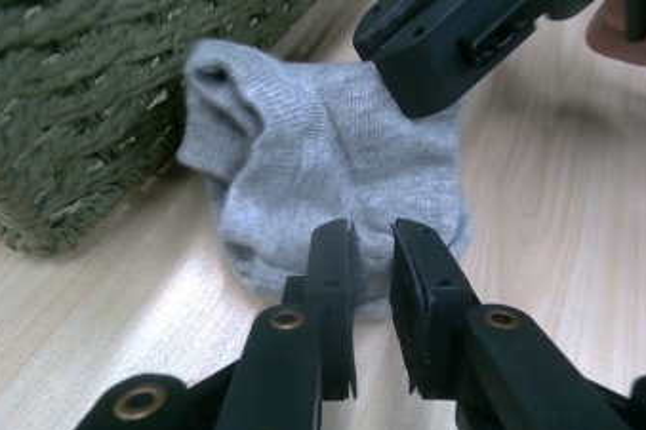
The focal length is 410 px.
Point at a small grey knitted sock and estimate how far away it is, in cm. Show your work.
Pixel: (309, 151)
Endpoints: (182, 162), (465, 205)
Size in the image = √((465 - 182)² + (205 - 162)²) = 286 px
Real size ≈ 7.0 cm
Distance = focal length · real size / size in the image = 410 · 7.0 / 286 = 10.0 cm
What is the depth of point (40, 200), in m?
0.097
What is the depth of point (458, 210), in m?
0.102
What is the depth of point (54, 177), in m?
0.097
